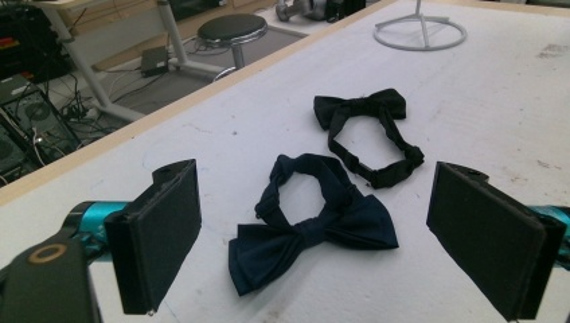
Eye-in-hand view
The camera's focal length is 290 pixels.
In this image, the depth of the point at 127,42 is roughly 1665 mm.
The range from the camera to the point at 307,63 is 431 mm.
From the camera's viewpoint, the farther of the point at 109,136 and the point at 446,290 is the point at 109,136.
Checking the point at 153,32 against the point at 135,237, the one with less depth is the point at 135,237.
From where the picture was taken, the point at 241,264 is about 190 mm away.
